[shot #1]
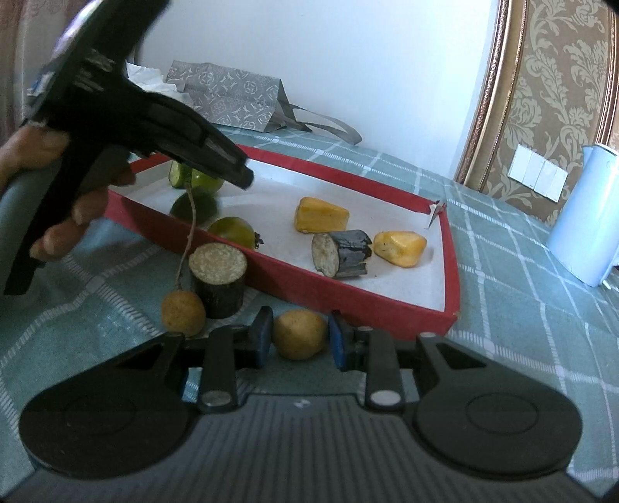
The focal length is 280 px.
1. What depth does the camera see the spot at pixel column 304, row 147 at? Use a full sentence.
From the viewpoint of this photo, the spot at pixel column 304, row 147 is 0.504 meters away.
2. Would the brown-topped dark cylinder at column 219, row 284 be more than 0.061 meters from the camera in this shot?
Yes
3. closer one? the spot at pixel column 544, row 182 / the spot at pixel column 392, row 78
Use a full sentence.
Looking at the spot at pixel column 544, row 182 and the spot at pixel column 392, row 78, what sits nearer the lens is the spot at pixel column 544, row 182.
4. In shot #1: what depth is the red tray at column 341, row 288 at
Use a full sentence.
From where the picture was taken, the red tray at column 341, row 288 is about 0.162 meters away.
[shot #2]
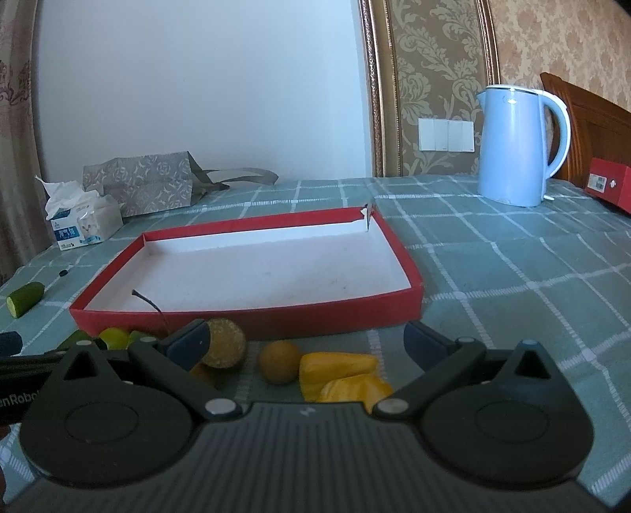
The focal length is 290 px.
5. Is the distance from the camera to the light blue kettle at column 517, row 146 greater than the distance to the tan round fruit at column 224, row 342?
Yes
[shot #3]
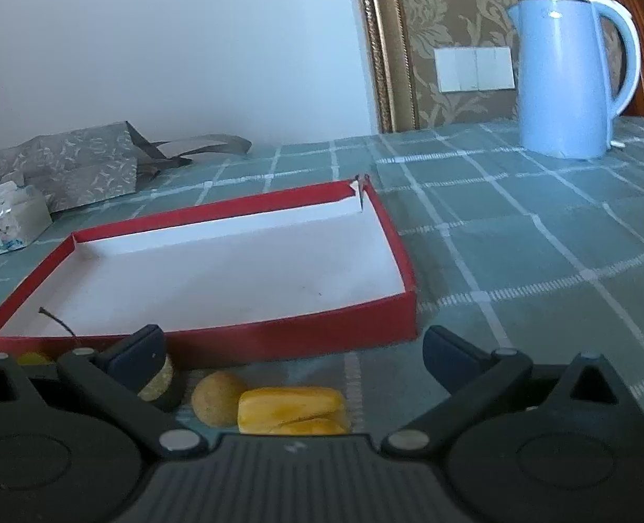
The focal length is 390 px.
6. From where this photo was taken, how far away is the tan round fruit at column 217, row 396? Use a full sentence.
From the viewpoint of this photo, the tan round fruit at column 217, row 396 is 0.175 meters away.
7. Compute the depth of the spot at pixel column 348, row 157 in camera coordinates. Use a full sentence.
The depth of the spot at pixel column 348, row 157 is 0.560 meters.
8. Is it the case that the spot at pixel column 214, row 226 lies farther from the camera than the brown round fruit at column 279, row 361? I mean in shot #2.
Yes
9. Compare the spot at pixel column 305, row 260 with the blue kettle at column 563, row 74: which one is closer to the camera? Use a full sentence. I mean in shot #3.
In the depth comparison of the spot at pixel column 305, row 260 and the blue kettle at column 563, row 74, the closer one is the spot at pixel column 305, row 260.
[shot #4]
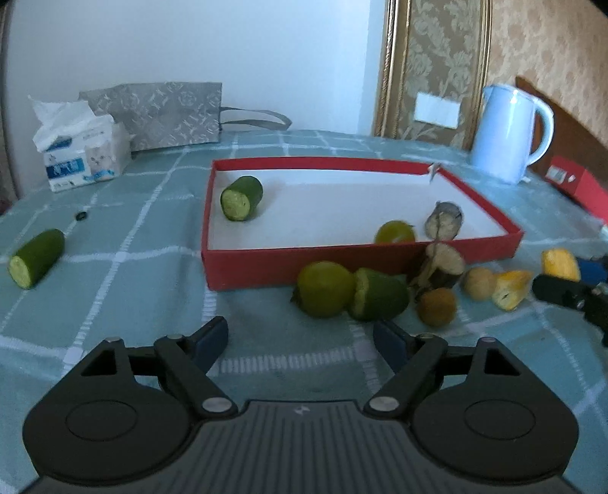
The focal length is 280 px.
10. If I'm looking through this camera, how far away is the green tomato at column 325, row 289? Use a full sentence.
The estimated depth of the green tomato at column 325, row 289 from the camera is 0.162 meters.
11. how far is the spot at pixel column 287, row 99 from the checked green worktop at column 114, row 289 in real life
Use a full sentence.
A string stretched from the checked green worktop at column 114, row 289 to the spot at pixel column 287, row 99 would measure 0.730 meters.
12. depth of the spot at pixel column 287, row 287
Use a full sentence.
The spot at pixel column 287, row 287 sits 0.198 meters from the camera.
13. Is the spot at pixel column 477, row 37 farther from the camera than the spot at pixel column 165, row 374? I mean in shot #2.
Yes
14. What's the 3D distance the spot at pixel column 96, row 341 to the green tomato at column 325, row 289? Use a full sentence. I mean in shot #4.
A straight line from the spot at pixel column 96, row 341 to the green tomato at column 325, row 289 would be 0.148 meters long.
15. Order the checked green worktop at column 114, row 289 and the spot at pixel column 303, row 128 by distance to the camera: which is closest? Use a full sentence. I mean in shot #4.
Of the spot at pixel column 303, row 128 and the checked green worktop at column 114, row 289, the one nearer the lens is the checked green worktop at column 114, row 289.
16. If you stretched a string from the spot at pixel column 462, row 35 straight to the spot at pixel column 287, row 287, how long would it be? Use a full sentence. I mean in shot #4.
In the real scene, the spot at pixel column 462, row 35 and the spot at pixel column 287, row 287 are separated by 0.956 meters, point to point.
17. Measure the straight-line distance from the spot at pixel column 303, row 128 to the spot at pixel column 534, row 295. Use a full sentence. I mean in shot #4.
The real-world distance between the spot at pixel column 303, row 128 and the spot at pixel column 534, row 295 is approximately 0.748 meters.
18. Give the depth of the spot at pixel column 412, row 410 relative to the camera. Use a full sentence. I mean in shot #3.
The scene depth at the spot at pixel column 412, row 410 is 0.178 meters.
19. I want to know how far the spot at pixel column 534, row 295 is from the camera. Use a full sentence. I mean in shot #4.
The camera sees the spot at pixel column 534, row 295 at a depth of 0.201 meters.
